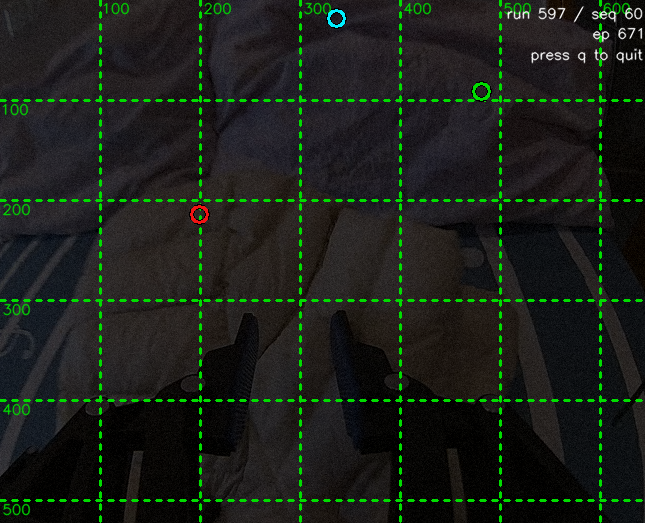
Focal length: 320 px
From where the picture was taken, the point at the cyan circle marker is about 0.287 m away.
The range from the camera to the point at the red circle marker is 0.174 m.
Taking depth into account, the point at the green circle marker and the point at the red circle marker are 0.297 m apart.
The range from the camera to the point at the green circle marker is 0.274 m.
